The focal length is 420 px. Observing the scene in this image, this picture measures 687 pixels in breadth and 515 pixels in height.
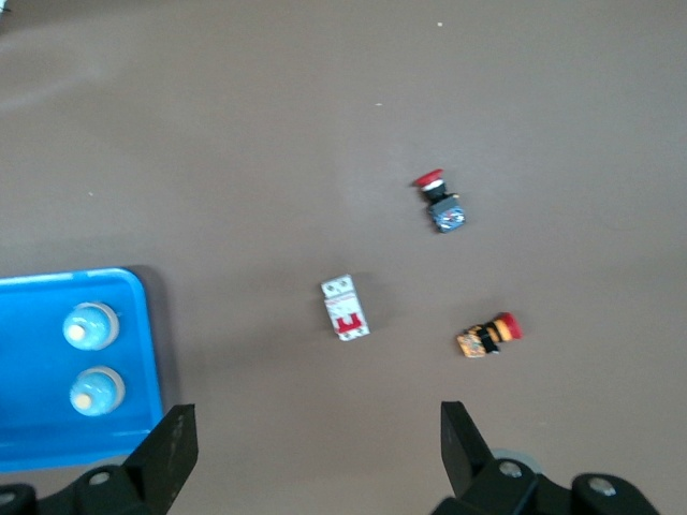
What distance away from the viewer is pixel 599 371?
1.873ft

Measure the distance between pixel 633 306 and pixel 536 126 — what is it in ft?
0.917

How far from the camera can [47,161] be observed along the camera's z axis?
0.555 meters

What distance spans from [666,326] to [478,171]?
337 millimetres

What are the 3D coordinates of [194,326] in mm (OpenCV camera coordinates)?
(-209, 93, 573)

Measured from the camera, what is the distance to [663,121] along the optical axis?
539 mm

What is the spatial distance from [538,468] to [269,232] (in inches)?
19.82

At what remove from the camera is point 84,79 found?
1.788 ft

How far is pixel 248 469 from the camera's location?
591 millimetres

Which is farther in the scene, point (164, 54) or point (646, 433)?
point (646, 433)

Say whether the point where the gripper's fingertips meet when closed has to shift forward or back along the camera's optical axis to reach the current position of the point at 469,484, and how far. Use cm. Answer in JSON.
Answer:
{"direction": "back", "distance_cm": 5.4}

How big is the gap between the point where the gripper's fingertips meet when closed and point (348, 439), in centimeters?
46.4

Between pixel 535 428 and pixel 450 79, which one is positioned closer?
pixel 450 79

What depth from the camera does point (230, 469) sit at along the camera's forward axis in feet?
1.942

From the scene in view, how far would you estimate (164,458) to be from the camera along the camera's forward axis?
0.122m

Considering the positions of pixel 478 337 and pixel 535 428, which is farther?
pixel 535 428

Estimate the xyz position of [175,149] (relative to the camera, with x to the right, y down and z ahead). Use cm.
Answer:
(-22.7, -14.6, 55.2)

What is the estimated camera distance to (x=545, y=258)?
1.829ft

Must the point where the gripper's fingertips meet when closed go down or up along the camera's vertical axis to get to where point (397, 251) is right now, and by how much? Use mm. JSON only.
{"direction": "up", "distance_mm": 70}

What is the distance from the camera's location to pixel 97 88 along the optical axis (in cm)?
54.6

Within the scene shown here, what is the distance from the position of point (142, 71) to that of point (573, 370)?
2.331 feet

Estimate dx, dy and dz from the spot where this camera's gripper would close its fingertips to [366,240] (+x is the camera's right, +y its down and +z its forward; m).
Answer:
(0.039, -0.084, 0.396)

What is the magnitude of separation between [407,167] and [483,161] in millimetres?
101

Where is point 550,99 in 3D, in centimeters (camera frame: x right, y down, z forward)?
(26.7, -21.0, 53.9)

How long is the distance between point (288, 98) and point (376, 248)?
0.230m
